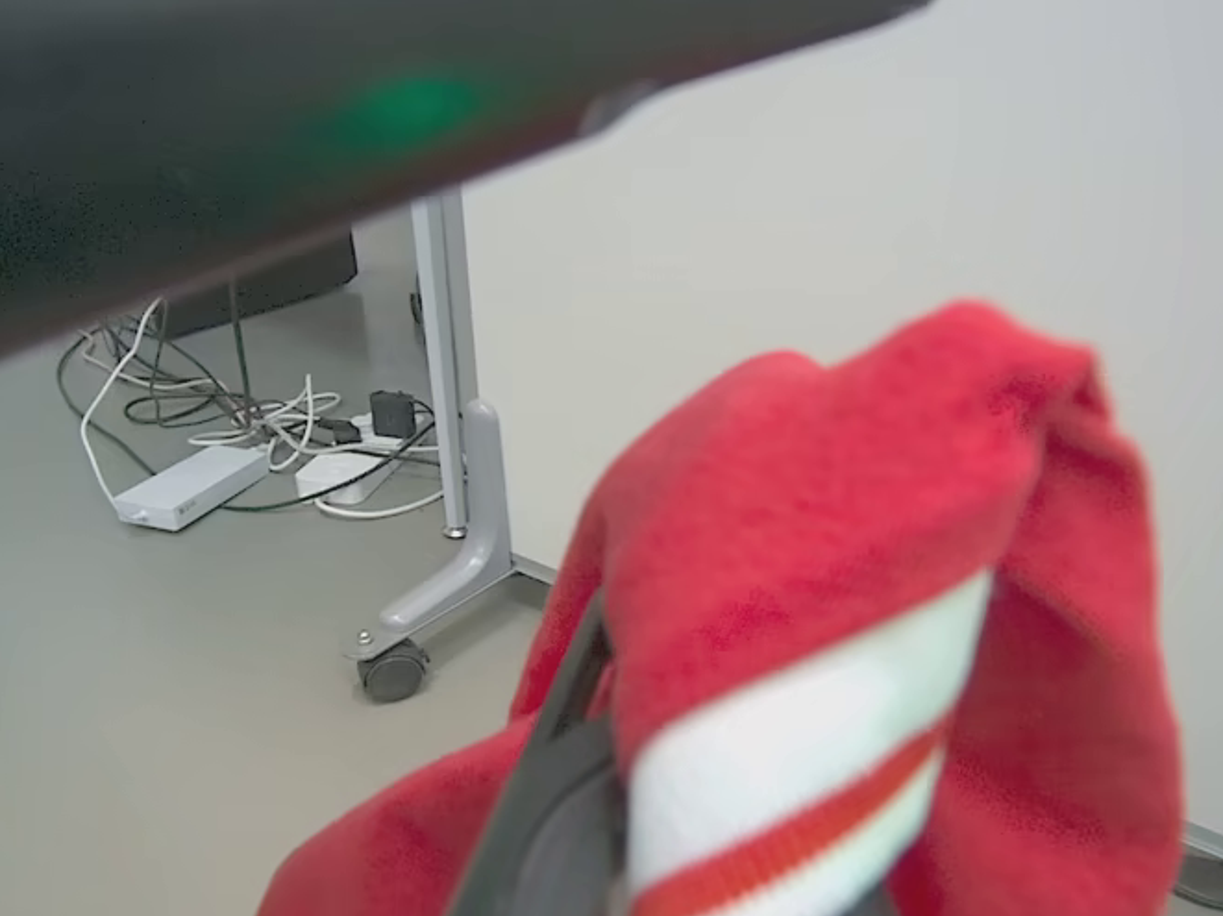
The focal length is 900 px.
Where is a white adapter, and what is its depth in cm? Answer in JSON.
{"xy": [217, 470], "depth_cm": 123.5}
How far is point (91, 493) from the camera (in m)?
1.24
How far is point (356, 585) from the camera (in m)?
1.04
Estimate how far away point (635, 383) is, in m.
0.77
